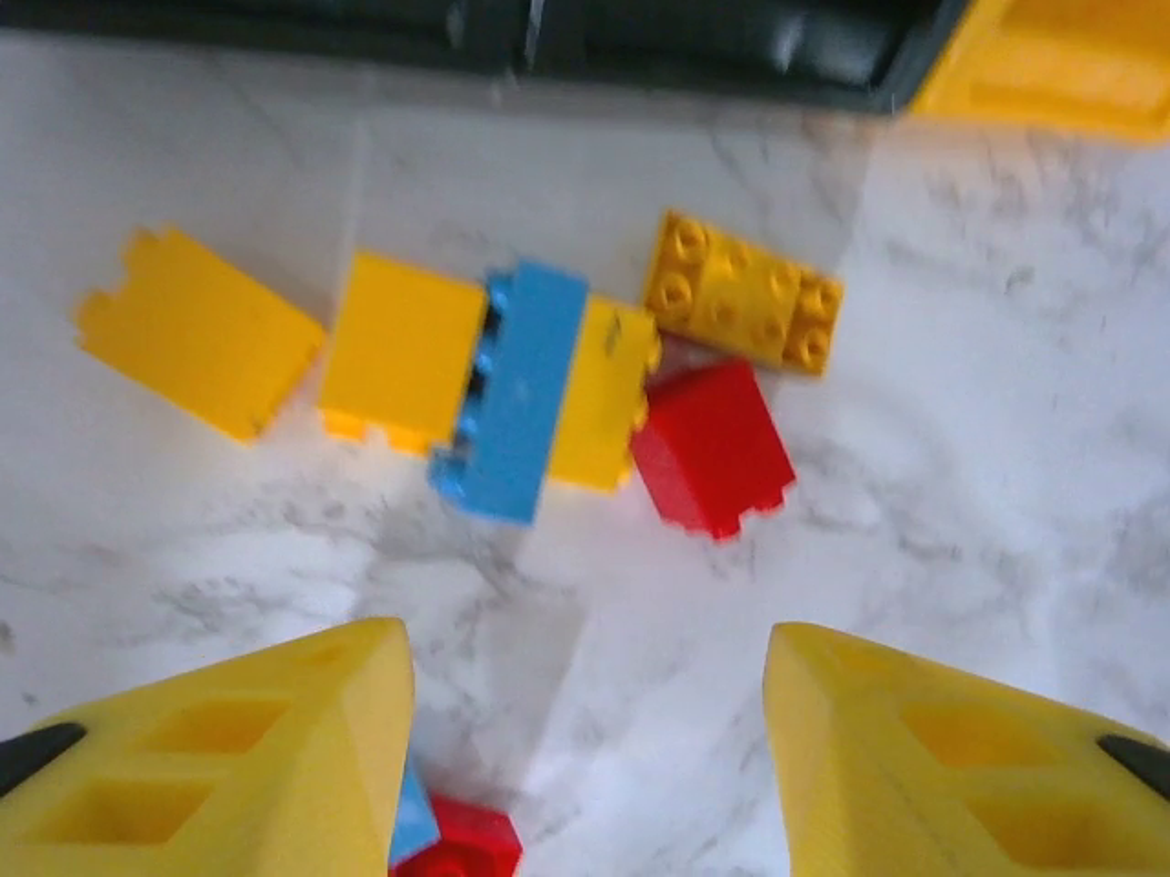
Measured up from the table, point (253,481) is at 0.0 inches.
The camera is 7.9 inches above the table.
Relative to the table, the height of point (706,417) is 1.3 inches.
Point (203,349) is 1.2 inches above the table.
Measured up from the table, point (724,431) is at 1.3 inches.
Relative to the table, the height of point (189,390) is 1.2 inches.
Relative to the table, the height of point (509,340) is 1.2 inches.
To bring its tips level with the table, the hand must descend 4.4 inches.
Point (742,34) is 1.5 inches above the table.
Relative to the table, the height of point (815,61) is 1.4 inches.
